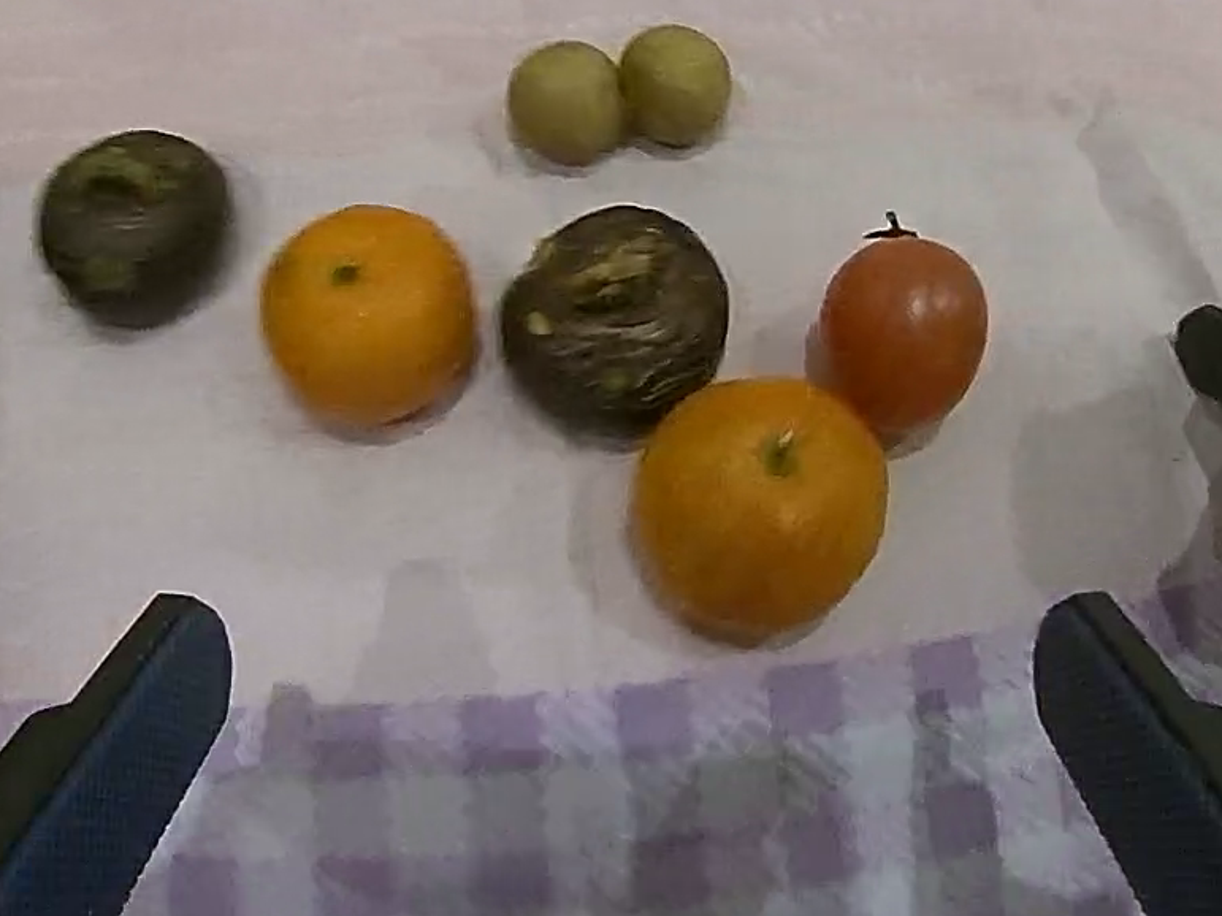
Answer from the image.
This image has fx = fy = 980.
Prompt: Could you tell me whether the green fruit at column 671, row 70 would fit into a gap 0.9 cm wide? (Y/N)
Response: N

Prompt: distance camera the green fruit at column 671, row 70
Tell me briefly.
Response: Around 19.3 cm.

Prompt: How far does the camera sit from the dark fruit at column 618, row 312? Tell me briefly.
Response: Looks like 16.3 cm.

